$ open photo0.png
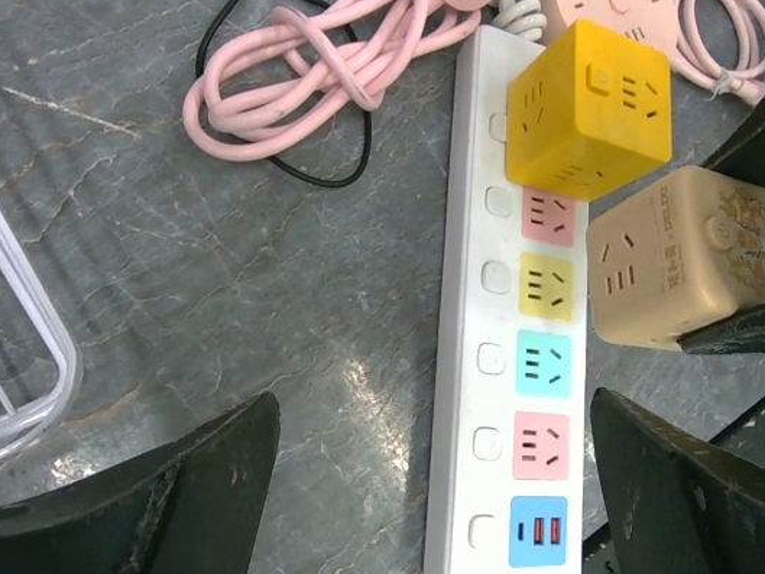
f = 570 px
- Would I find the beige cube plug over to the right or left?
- right
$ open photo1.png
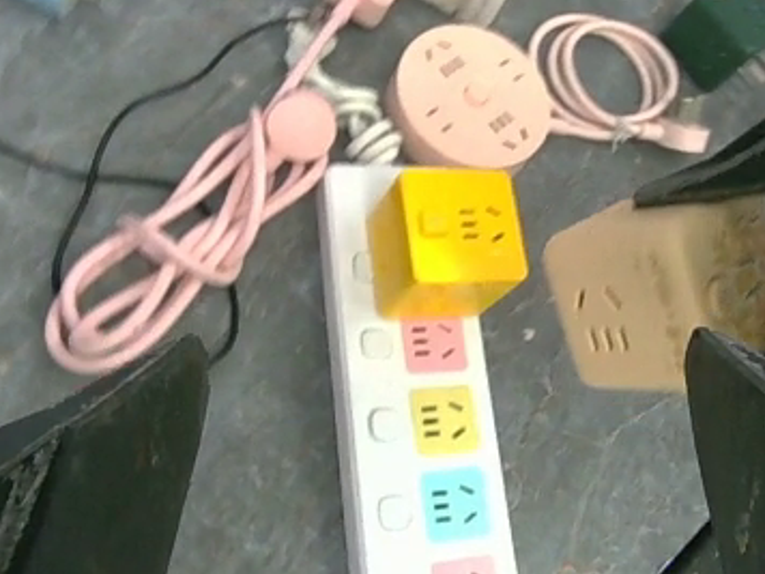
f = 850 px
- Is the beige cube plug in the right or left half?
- right
